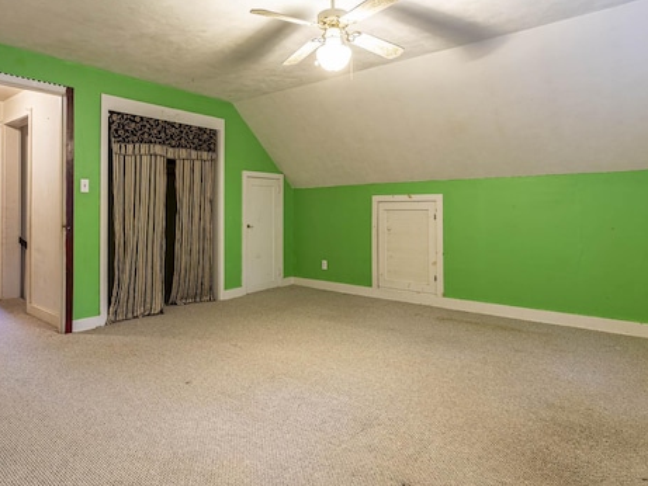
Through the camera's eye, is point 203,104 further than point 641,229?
Yes

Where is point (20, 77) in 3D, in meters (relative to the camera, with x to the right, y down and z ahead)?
(-2.52, -1.37, 3.33)

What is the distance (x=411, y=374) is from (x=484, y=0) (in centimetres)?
249

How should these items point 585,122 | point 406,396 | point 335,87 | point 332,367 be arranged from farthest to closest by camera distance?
point 335,87 > point 585,122 > point 332,367 > point 406,396

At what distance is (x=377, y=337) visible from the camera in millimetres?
3753

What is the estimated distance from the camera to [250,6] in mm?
2772

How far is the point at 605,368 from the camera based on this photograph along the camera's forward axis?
10.2ft

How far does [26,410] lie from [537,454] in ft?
8.46

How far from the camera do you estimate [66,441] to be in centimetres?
193

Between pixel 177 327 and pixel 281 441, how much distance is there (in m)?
2.20

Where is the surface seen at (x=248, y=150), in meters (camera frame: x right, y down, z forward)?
(-1.01, -1.21, 5.49)

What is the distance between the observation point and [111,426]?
6.88 feet

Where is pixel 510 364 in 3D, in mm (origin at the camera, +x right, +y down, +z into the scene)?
(1327, 868, 3150)

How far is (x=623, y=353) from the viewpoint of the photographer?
11.3 ft

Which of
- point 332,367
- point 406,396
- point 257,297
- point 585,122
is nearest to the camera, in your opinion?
point 406,396

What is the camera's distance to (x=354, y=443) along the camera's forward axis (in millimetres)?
2028

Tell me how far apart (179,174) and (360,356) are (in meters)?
2.83

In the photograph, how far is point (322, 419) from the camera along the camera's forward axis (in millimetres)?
2254

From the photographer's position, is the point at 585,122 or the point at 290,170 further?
the point at 290,170

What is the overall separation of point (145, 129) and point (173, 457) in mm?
3382

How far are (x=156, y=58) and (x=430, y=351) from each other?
3.38 meters

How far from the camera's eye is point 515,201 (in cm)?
455

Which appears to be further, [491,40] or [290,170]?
[290,170]
